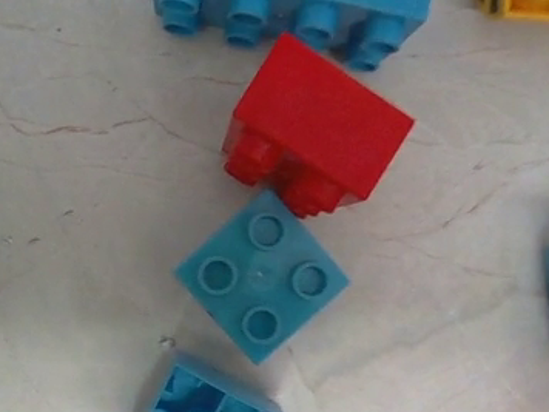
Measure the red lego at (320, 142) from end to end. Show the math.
Actual span ~ 3.1 cm
Opposite edges: (243, 94), (378, 178)
Span in the image = sqrt((378 - 243)**2 + (178 - 94)**2) = 159 px
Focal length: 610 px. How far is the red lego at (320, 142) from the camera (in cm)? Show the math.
Depth = focal length * actual span / span in the image = 610 * 3.1 / 159 = 11.9 cm
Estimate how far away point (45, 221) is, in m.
0.163
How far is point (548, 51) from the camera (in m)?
0.169
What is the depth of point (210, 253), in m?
0.147
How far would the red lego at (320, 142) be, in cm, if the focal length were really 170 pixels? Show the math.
Depth = focal length * actual span / span in the image = 170 * 3.1 / 159 = 3.3 cm
